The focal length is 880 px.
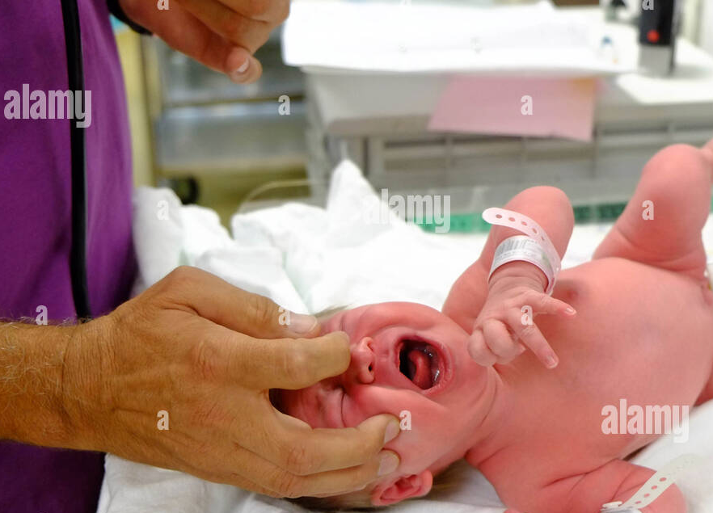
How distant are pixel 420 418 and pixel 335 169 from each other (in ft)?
2.17

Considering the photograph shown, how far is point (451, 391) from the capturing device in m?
0.76

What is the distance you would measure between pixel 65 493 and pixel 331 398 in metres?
0.27

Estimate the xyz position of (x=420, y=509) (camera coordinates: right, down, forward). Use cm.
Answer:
(6, 23, 80)

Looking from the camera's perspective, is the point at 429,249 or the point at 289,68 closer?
the point at 429,249

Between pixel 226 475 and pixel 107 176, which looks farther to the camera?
pixel 107 176

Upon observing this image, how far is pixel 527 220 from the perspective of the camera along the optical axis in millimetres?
746

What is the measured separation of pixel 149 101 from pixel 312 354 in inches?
77.4

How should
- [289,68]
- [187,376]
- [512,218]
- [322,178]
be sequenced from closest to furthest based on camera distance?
[187,376] < [512,218] < [322,178] < [289,68]

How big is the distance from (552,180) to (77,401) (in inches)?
30.7

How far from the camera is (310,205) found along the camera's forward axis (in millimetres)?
1241

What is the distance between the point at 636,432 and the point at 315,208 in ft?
1.86

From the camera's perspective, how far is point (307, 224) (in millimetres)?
1170

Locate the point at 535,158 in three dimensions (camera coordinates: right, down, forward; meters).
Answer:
(0.27, -0.15, 1.32)

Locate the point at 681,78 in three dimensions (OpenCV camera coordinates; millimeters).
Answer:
(544, -297, 1436)

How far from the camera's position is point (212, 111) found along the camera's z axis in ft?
9.26

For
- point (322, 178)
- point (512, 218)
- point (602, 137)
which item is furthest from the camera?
point (322, 178)

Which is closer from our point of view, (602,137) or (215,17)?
(215,17)

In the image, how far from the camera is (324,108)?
137 centimetres

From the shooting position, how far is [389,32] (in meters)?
1.46

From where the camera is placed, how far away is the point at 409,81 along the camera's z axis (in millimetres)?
1358

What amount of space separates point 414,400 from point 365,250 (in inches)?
14.0

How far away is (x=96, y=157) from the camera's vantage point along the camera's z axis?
0.91 metres
